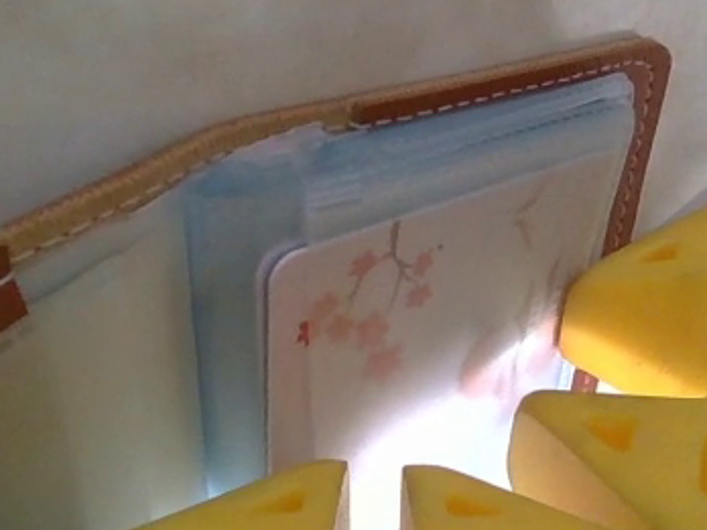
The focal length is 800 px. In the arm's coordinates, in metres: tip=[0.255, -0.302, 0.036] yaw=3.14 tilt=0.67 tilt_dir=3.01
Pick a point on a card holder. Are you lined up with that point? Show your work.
Card holder: at (11, 407)
Where the gripper would land if lowered straight down: (336, 458)
Gap right in the picture ≈ -0.032 m
Gap up in the picture ≈ 0.020 m
Picture right, in the arm's axes = (cos(yaw), sin(yaw)) = (cos(3.14), sin(3.14)) = (-1.000, 0.002)
Picture up, in the arm's axes = (-sin(yaw), cos(yaw)) = (-0.002, -1.000)
Move = gap right · picture right + gap up · picture up = -0.032 · (-1.000, 0.002) + 0.020 · (-0.002, -1.000) = (0.032, -0.020) m
New position = tip + move = (0.255, -0.302) + (0.032, -0.020) = (0.287, -0.322) m
Distance to move = √(0.032² + (-0.020)²) = 0.038 m
Lined up (within 0.02 m)? 0.038 ≥ 0.02, so no
